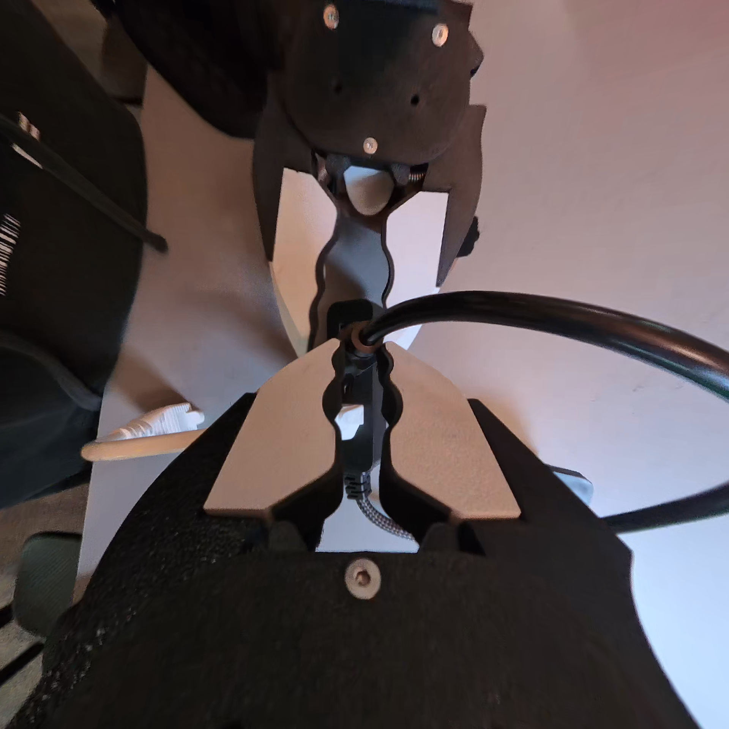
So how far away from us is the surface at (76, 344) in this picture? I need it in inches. ~8.5 in.
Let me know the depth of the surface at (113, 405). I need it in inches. ~9.8 in.
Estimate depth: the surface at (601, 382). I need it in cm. ~23.2 cm.
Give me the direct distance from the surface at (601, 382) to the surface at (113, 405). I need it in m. ~0.386 m.
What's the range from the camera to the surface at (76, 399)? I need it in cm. ~21.6 cm.
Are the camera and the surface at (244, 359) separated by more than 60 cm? No.
